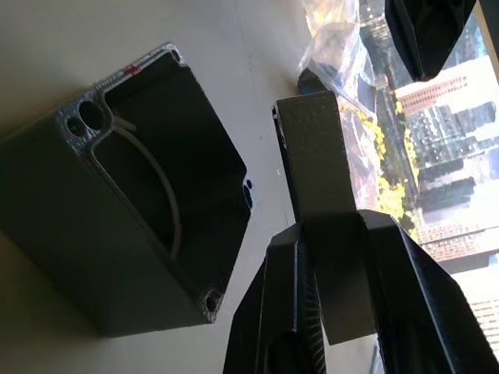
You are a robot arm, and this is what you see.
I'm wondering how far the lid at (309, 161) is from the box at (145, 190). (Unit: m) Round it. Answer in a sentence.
The direct distance between the box at (145, 190) and the lid at (309, 161) works out to 0.08 metres.
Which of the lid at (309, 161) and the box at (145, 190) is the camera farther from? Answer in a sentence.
Between the lid at (309, 161) and the box at (145, 190), the greater distance from the camera belongs to the box.
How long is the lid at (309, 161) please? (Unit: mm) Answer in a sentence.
Tip to tip, the lid at (309, 161) measures about 65 millimetres.
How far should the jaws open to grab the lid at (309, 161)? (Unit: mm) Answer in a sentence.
The lid at (309, 161) has a width of 15 millimetres.
